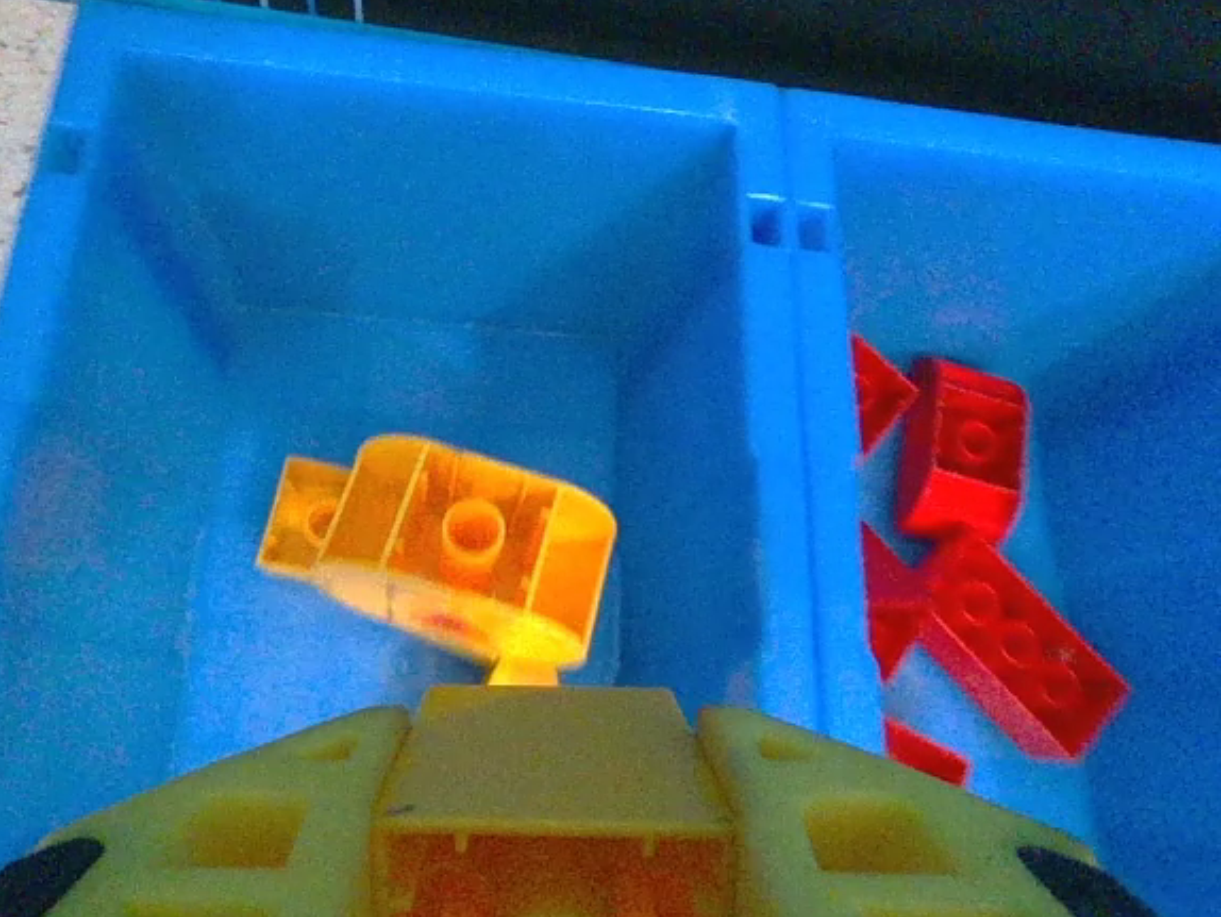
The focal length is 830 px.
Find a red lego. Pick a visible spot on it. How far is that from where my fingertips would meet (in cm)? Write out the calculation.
Where the fingertips would meet: at (551, 756), depth ≈ 9.3 cm
Red lego: at (996, 635), depth ≈ 24.6 cm
Forward = object depth - fingertip depth = 24.6 - 9.3 = 15.3 cm
Right of the fingertips ≈ 13.5 cm
Down from the fingertips ≈ 2.1 cm
Straight-line distance = √(forward² + right² + down²) = √(15.3² + 13.5² + 2.1²) = 20.5 cm
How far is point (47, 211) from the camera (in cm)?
15.5
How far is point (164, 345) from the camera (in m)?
0.20
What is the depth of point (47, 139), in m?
0.16
